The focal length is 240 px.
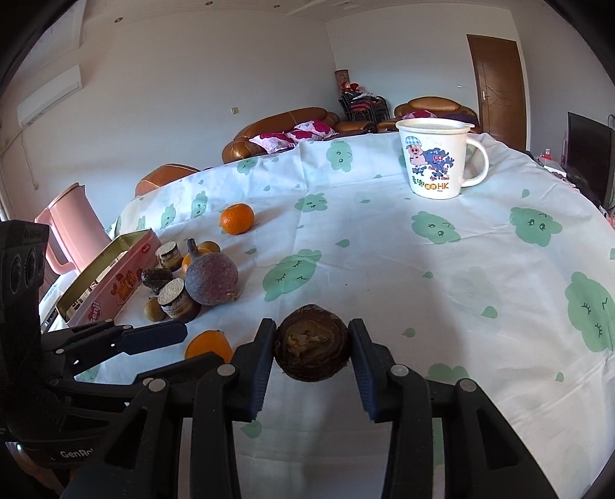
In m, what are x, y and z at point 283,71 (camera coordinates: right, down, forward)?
(-0.409, -2.887, 2.624)

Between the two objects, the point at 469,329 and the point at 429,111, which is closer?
the point at 469,329

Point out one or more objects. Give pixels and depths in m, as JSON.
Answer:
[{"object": "round dark-brown fruit", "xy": [312, 347], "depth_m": 0.099}]

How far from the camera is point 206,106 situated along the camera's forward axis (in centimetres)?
209.8

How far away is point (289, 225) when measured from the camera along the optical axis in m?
0.284

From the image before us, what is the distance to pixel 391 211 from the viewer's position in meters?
0.258

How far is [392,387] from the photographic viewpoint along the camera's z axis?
0.230 feet

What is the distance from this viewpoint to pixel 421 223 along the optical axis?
227 millimetres

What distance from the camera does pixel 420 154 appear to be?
235 millimetres

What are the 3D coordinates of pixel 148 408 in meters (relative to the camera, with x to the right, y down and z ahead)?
(-0.051, 0.045, 0.050)

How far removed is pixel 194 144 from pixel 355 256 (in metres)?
2.732

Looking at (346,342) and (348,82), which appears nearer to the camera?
(346,342)

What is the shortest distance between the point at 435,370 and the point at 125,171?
2672mm

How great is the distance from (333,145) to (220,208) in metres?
0.229

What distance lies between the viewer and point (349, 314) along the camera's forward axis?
6.36 inches

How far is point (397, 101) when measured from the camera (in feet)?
10.328

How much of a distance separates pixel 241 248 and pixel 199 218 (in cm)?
18.6
